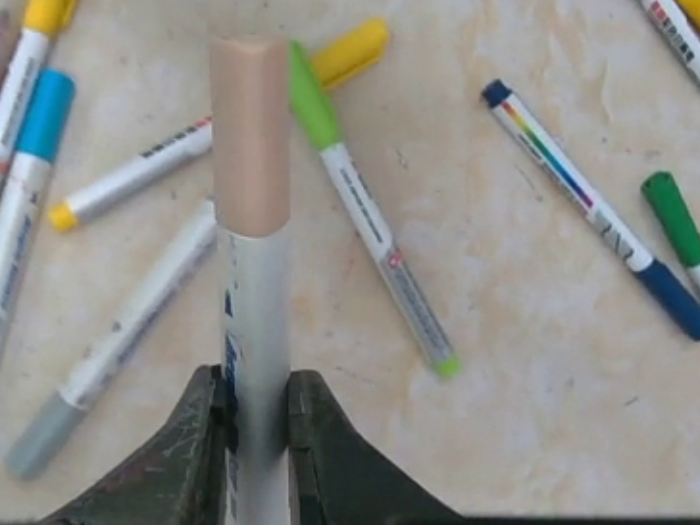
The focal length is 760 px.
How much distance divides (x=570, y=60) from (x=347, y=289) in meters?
0.14

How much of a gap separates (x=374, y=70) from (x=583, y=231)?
11.1cm

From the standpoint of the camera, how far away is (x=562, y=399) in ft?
1.05

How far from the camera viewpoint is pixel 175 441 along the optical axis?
103mm

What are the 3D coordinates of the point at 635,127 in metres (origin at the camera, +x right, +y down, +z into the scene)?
(0.121, -0.057, 0.333)

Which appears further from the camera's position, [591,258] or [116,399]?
[591,258]

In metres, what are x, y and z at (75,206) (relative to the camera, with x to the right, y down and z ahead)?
(-0.094, -0.019, 0.251)

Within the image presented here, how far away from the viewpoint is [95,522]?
2.97 inches

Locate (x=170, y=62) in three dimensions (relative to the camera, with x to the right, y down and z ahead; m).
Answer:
(-0.066, -0.073, 0.271)

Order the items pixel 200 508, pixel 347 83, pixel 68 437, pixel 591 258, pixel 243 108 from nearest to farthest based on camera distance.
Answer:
pixel 200 508 → pixel 243 108 → pixel 68 437 → pixel 347 83 → pixel 591 258

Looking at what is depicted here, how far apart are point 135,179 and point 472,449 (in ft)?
0.55

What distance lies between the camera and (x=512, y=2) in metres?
0.32

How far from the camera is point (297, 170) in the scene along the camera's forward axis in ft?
0.94

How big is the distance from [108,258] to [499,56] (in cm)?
17.5

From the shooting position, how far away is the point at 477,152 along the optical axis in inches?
12.17

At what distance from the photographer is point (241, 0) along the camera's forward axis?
11.03 inches

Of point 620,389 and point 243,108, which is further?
point 620,389

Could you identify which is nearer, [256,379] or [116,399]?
[256,379]

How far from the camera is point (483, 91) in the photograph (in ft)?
1.01

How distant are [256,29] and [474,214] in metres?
0.11

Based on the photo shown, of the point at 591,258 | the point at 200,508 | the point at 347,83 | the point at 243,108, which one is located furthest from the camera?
the point at 591,258

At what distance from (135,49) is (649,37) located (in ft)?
0.71

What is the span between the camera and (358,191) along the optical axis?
0.28 m
